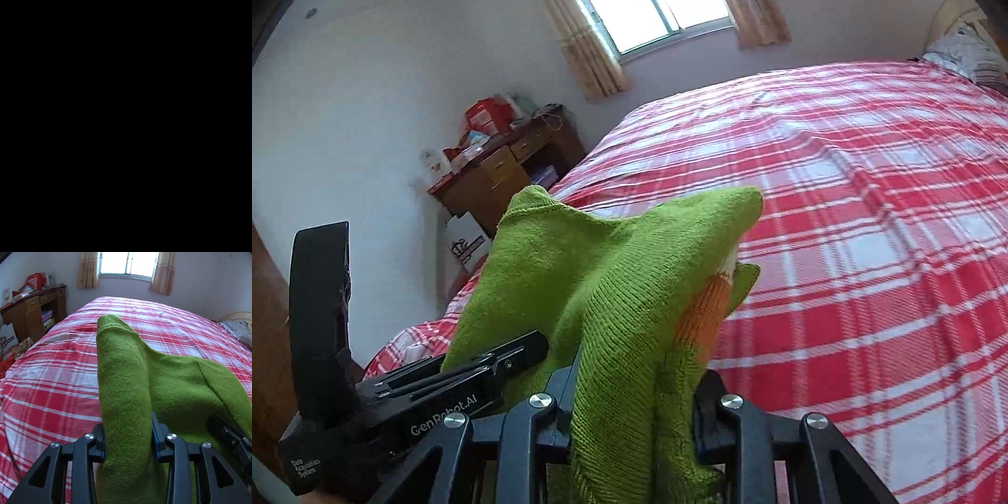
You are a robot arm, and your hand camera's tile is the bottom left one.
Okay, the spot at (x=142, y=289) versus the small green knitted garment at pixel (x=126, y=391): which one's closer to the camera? small green knitted garment at pixel (x=126, y=391)
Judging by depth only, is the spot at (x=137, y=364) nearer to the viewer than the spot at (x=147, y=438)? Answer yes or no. no
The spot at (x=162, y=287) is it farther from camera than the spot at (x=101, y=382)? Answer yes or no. yes
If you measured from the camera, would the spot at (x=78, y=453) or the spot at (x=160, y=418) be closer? spot at (x=78, y=453)
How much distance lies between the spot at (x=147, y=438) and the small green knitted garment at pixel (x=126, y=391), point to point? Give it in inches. 1.6
